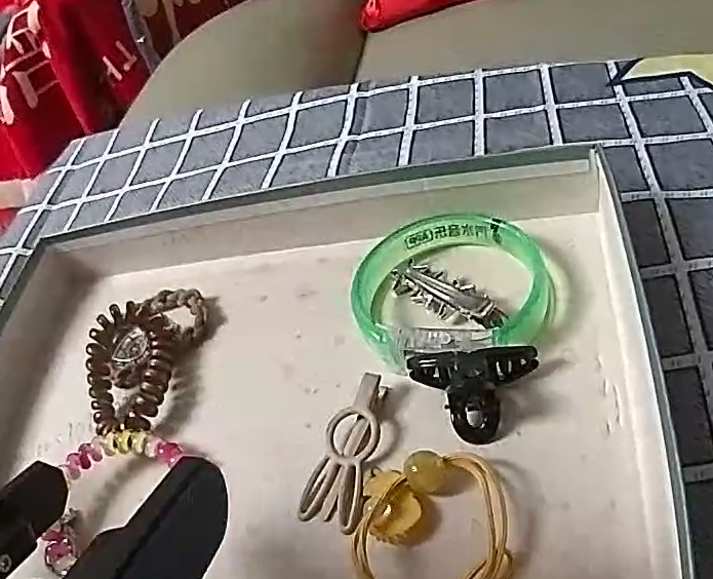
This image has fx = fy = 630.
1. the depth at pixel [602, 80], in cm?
32.1 cm
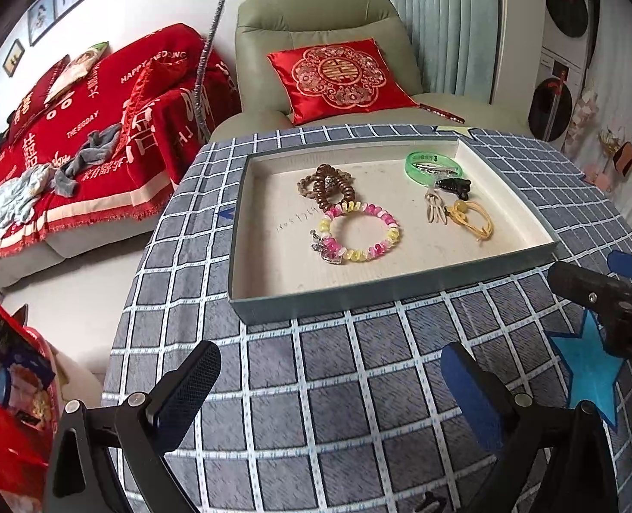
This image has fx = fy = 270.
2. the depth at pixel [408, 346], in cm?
16.7 cm
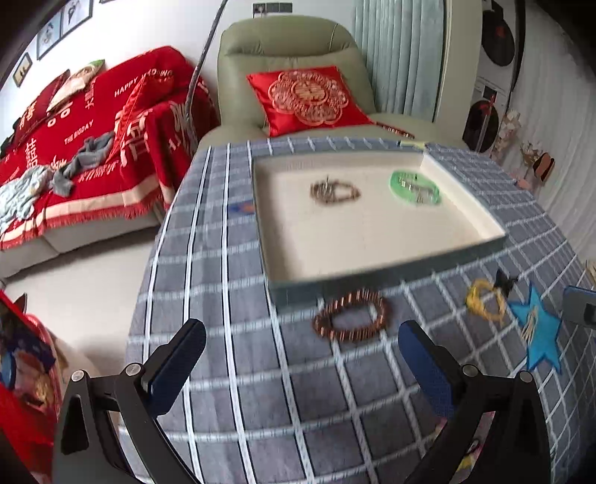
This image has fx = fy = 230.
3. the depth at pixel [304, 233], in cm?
23.2 cm
